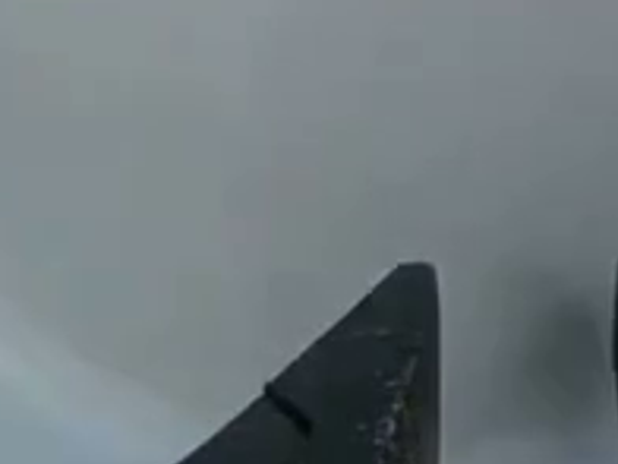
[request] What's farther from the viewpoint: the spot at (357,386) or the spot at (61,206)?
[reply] the spot at (61,206)
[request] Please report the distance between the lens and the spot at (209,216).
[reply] 0.138 m
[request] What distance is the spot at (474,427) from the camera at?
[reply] 0.125 m
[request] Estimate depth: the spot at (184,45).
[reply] 0.136 m
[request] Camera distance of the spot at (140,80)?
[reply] 0.139 m
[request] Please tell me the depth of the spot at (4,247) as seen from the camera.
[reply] 0.149 m
